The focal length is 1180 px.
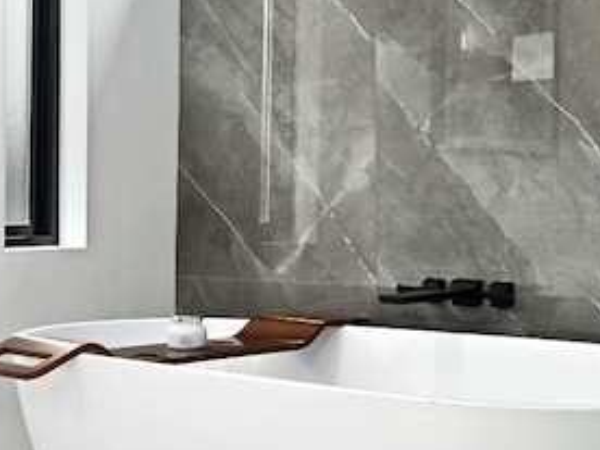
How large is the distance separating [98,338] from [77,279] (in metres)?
0.43

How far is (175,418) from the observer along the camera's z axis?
7.23 ft

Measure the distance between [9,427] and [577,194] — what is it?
5.36 feet

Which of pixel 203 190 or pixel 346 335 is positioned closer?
pixel 346 335

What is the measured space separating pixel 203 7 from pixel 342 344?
1.24 meters

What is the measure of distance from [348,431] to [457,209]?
1122mm

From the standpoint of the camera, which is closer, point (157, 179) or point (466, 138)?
point (466, 138)

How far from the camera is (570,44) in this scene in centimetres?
273

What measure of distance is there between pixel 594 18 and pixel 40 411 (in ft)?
4.93

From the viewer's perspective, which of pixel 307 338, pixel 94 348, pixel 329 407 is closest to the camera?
pixel 329 407

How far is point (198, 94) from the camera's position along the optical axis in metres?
3.62

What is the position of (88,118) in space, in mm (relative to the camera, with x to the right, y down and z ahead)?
(-607, -306, 3411)

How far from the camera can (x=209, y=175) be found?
141 inches

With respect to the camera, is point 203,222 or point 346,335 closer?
point 346,335

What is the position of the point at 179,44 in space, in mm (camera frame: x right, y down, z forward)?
(-374, -562, 3688)

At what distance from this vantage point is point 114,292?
3492 mm

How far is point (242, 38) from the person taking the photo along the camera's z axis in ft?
11.5

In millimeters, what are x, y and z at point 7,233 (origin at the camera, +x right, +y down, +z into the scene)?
(-835, 24, 3416)

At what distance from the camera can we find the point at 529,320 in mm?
2796

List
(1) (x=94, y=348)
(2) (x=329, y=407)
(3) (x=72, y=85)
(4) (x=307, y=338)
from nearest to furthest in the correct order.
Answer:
(2) (x=329, y=407), (1) (x=94, y=348), (4) (x=307, y=338), (3) (x=72, y=85)

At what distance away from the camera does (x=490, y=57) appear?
114 inches

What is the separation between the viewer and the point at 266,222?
3427mm

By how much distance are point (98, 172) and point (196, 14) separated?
1.95ft
